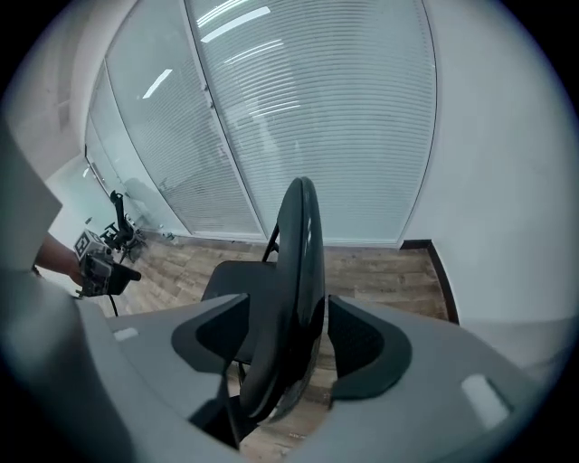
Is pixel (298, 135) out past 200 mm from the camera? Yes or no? yes
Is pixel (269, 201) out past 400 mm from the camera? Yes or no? yes
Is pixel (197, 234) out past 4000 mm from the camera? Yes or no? no
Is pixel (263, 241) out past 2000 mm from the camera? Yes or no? no
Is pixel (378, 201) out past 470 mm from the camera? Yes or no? yes
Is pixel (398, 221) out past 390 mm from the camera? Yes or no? yes
